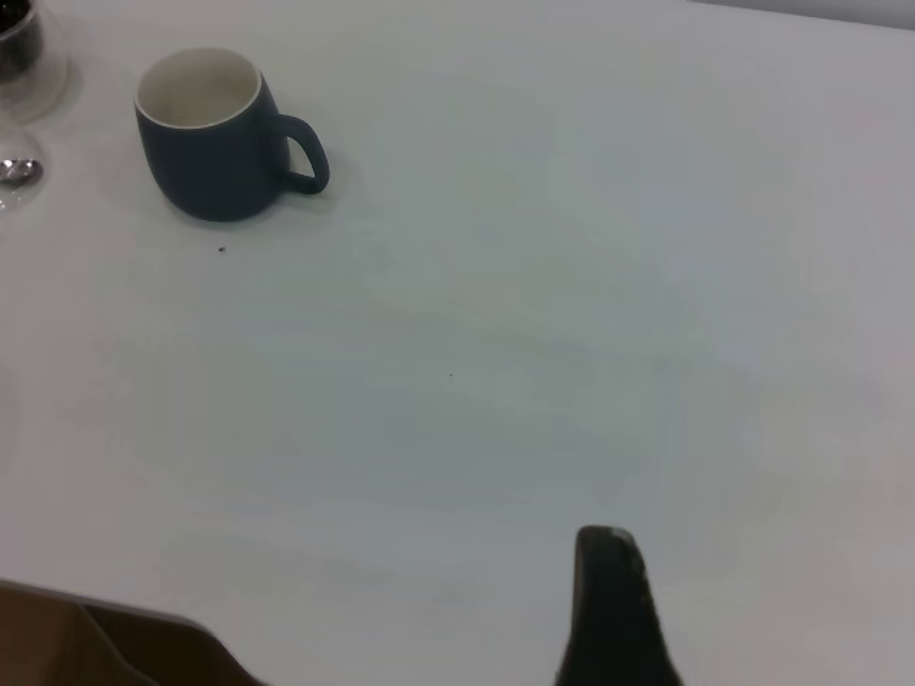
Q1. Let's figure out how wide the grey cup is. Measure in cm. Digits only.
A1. 9.1

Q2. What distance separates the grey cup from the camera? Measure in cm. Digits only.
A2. 53.7

